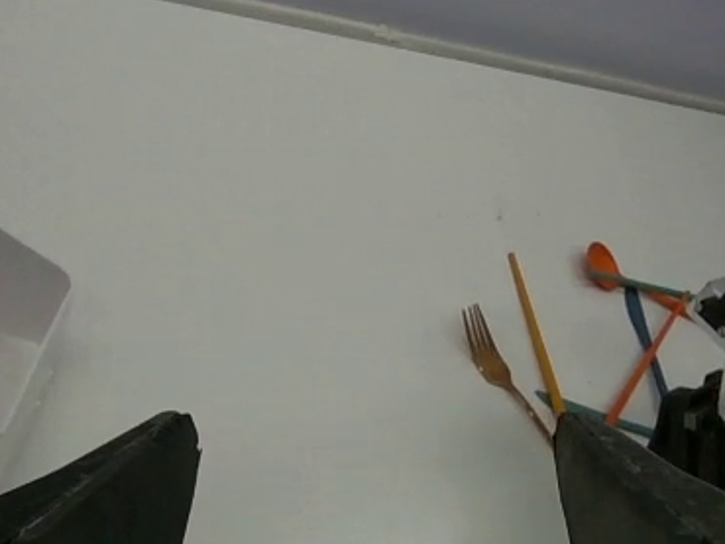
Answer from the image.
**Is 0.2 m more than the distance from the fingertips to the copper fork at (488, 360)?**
No

